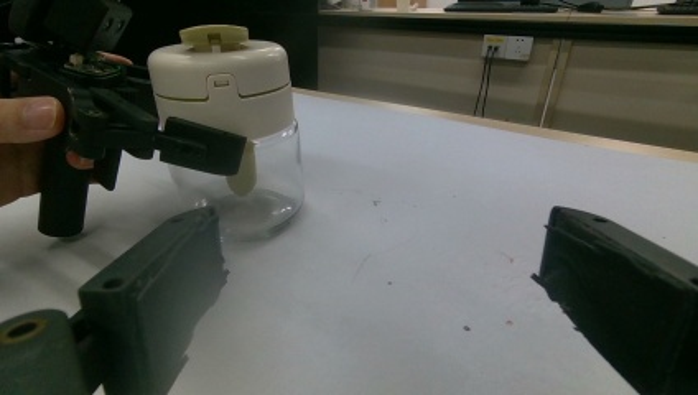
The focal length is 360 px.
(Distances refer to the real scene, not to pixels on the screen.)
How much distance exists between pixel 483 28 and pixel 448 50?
0.487 feet

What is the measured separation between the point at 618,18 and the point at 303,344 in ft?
4.55

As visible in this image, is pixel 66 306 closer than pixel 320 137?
Yes

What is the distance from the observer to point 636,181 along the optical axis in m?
0.30

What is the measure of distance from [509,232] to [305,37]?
4.362ft

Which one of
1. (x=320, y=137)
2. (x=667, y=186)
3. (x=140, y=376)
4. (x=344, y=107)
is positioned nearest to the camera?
(x=140, y=376)

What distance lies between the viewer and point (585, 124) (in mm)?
1311

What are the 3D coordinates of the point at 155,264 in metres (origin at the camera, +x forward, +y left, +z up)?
(0.066, 0.036, -0.012)

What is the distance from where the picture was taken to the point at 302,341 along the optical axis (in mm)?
168

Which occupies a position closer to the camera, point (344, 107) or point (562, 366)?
point (562, 366)

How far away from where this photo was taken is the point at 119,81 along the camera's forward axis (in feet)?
0.68

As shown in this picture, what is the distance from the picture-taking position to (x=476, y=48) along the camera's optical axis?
137.6 centimetres

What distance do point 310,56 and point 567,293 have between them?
1480mm

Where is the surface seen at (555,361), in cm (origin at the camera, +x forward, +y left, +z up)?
(15.6, -9.1, -7.2)

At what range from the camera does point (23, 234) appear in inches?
9.70

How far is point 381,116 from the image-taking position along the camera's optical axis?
0.46 meters

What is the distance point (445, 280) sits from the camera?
7.94 inches

